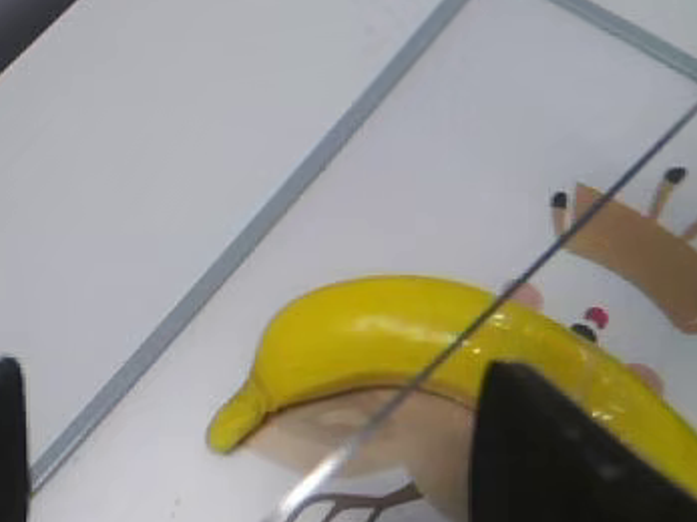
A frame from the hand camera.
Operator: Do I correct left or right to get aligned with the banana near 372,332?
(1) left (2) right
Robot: 2
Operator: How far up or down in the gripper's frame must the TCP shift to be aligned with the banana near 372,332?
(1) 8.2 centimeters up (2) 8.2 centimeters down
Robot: 2
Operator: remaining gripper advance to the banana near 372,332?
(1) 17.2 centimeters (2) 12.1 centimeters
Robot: 1
